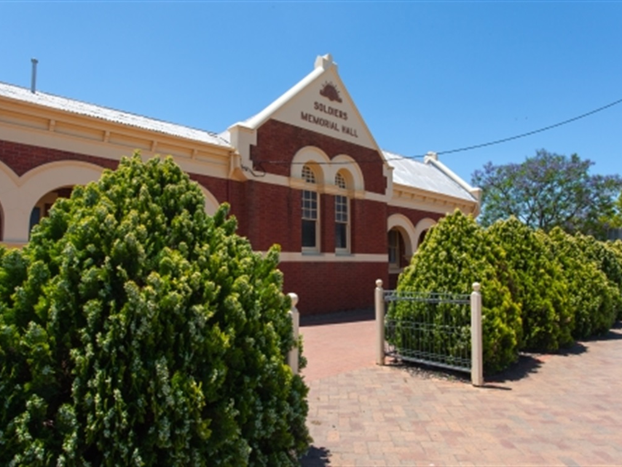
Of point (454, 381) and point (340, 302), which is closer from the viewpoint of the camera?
point (454, 381)

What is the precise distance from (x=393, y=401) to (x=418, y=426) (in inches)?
35.0

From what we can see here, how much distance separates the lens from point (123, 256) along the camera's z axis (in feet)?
8.61

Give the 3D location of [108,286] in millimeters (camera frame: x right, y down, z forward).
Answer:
(-1174, 306, 2522)

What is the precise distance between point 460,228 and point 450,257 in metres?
0.53

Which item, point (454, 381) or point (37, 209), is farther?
point (37, 209)

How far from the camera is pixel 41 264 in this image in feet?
8.30

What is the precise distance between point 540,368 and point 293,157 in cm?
891

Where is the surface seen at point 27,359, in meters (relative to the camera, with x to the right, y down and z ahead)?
(-1.52, 0.67, 2.32)

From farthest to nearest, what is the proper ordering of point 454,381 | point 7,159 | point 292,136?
point 292,136 > point 7,159 > point 454,381

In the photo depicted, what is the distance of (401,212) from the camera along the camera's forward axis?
18715 mm

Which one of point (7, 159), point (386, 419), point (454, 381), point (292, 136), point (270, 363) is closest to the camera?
point (270, 363)

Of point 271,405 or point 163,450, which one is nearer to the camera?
point 163,450

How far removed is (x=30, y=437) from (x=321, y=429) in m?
3.24

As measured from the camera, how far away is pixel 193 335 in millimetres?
2541

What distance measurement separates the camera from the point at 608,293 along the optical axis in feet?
35.9

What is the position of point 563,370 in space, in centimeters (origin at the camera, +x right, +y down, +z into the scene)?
(425, 231, 747)

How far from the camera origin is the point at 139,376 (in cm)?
237

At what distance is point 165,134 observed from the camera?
10.9 m

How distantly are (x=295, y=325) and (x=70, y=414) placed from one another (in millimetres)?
1836

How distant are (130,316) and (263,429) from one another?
1.19 metres

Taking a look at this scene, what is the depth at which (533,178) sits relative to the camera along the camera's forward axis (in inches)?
1202

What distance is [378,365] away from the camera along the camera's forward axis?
7688mm
